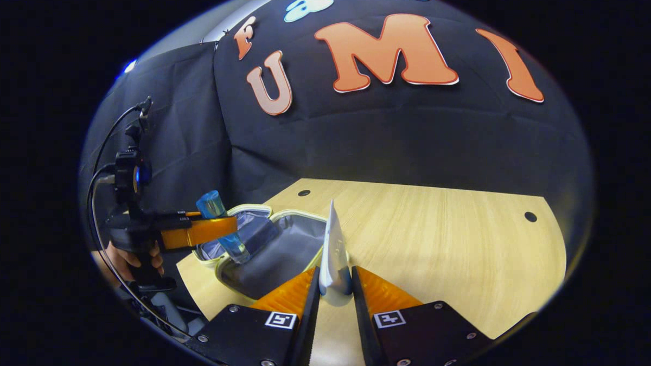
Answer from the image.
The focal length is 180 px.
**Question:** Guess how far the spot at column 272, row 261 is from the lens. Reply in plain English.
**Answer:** From the viewpoint of this photo, the spot at column 272, row 261 is 15.2 in away.

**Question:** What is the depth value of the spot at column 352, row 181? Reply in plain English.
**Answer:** The distance between the lens and the spot at column 352, row 181 is 28.3 in.

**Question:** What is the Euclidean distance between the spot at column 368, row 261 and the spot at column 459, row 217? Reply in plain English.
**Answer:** The distance separating the spot at column 368, row 261 and the spot at column 459, row 217 is roughly 11.3 in.

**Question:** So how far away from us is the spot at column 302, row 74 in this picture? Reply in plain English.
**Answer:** The distance between the lens and the spot at column 302, row 74 is 19.9 in.

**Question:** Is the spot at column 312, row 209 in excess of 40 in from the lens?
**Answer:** Nope.

